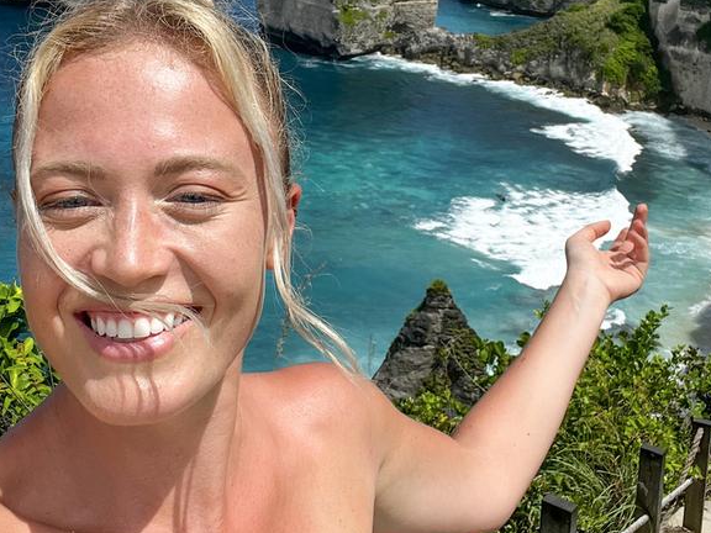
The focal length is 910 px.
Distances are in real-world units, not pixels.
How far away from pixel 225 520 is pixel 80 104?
2.45ft

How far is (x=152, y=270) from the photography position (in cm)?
127

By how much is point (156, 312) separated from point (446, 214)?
30.0 metres

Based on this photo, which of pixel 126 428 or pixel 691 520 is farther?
pixel 691 520

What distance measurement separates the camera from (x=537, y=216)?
3078 cm

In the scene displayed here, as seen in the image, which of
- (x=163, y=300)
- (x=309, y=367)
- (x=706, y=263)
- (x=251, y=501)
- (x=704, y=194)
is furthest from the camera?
(x=704, y=194)

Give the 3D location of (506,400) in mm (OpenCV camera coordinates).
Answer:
(338, 299, 2040)

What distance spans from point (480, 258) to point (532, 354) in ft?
83.0

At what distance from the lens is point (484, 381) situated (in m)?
5.94

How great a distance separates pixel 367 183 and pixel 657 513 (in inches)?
1173

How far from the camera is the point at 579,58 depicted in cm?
4735

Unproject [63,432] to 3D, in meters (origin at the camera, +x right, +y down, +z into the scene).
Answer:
(-0.45, 0.26, 1.39)

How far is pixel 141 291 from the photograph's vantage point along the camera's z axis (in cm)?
130

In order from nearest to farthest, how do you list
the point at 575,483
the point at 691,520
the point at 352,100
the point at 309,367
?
the point at 309,367 < the point at 575,483 < the point at 691,520 < the point at 352,100

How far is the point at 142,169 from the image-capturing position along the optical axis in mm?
1283

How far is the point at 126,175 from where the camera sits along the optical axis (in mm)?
1280

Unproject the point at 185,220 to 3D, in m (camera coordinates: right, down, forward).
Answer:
(-0.25, -0.07, 1.33)

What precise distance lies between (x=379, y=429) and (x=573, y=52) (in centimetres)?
4823

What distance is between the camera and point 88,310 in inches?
50.4

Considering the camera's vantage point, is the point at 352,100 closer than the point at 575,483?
No

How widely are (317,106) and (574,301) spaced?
42.5 metres

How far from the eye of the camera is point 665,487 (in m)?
5.41

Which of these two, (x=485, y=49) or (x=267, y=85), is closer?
(x=267, y=85)
